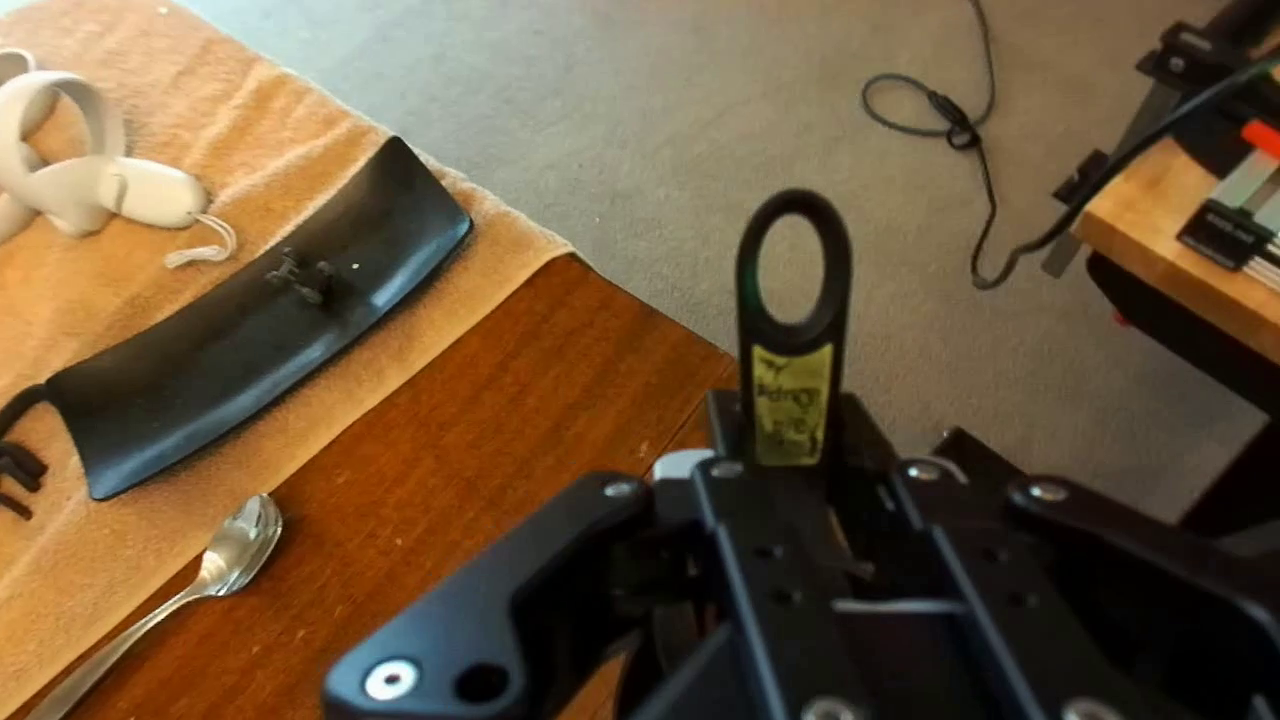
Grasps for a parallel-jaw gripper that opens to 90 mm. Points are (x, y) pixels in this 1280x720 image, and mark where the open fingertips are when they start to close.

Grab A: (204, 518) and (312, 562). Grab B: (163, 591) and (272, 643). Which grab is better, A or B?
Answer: A

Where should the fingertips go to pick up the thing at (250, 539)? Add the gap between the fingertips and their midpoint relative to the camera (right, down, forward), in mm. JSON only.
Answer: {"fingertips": [[226, 511], [268, 592]], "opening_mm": 57, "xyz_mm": [-219, 103, 404]}

